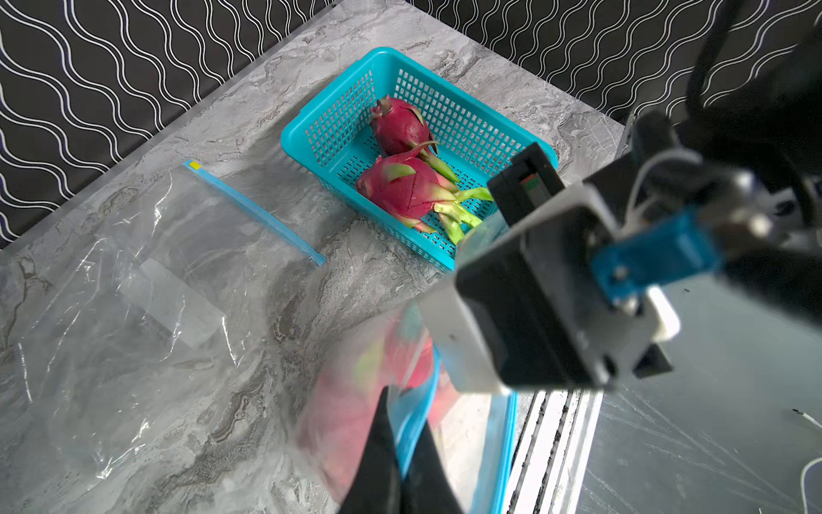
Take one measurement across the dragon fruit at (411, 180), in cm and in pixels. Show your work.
Real size ~ 14.3 cm
Endpoints: (385, 157), (460, 223)
Size in the image = sqrt((460 - 385)**2 + (223 - 157)**2) = 100 px
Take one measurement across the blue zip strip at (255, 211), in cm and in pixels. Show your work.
Real size ~ 27.6 cm
Endpoints: (187, 161), (324, 262)
Size in the image = sqrt((324 - 187)**2 + (262 - 161)**2) = 170 px
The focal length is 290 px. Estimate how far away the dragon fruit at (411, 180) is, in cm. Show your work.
Distance = focal length * real size / size in the image = 290 * 14.3 / 100 = 41.5 cm
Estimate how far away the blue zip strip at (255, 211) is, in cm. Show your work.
Distance = focal length * real size / size in the image = 290 * 27.6 / 170 = 47.1 cm
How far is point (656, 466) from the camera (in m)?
0.395
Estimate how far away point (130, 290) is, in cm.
39.2
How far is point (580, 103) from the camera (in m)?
0.656
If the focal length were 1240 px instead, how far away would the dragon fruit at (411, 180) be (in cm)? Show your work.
Distance = focal length * real size / size in the image = 1240 * 14.3 / 100 = 177.3 cm
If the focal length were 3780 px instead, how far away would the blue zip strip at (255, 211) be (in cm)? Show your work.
Distance = focal length * real size / size in the image = 3780 * 27.6 / 170 = 613.7 cm
